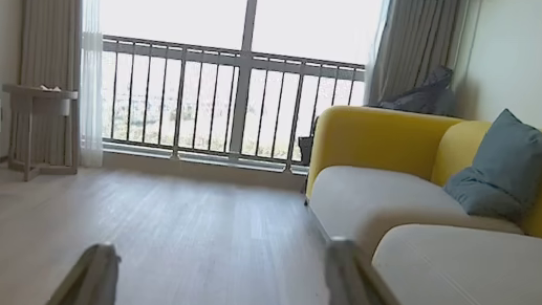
what's the gap in depth from the surface at (436, 199) to the surface at (113, 110) -> Approx. 1.65 meters
Compared to the surface at (28, 300), how much farther from the lens is the surface at (352, 137)? -> Approx. 1.27 meters
What depth does the camera see the surface at (86, 91) at? -> Approx. 3.22 meters
what is distance of the surface at (482, 41) to the camera -> Approx. 2.94 meters
Depth reading at the surface at (297, 194)? -> Approx. 3.33 meters
Give the 3D distance separating the surface at (297, 194) and the surface at (113, 110). -> Approx. 1.37 meters
Work out how far the surface at (352, 137) is from the surface at (86, 91). -> Approx. 1.69 meters
